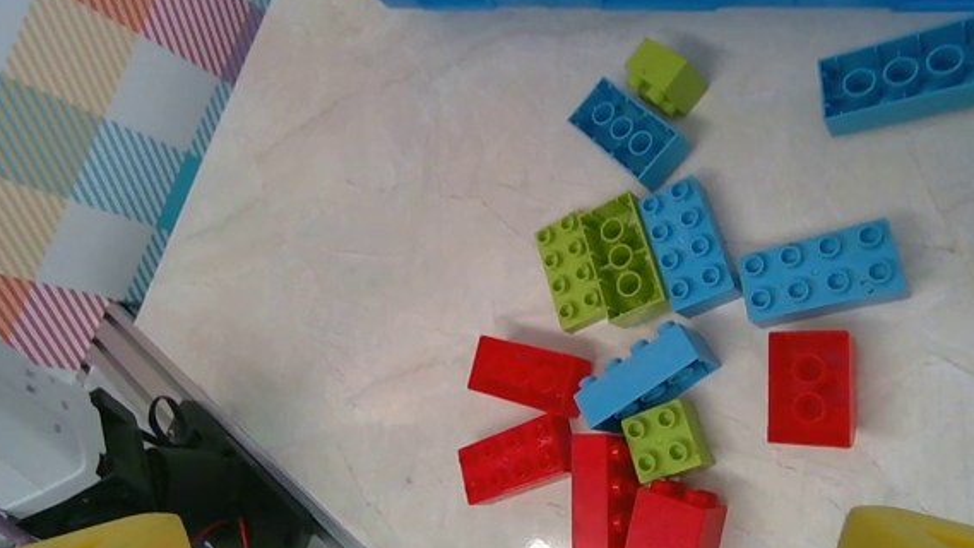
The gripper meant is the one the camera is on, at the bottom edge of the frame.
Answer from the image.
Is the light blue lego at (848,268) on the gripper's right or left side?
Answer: right
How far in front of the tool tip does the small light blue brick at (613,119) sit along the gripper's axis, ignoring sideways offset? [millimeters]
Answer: 305
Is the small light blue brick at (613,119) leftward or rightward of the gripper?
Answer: right
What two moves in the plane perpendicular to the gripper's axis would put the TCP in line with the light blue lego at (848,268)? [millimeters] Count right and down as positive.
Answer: [145, 44]
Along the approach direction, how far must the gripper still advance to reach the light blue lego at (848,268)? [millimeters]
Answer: 192
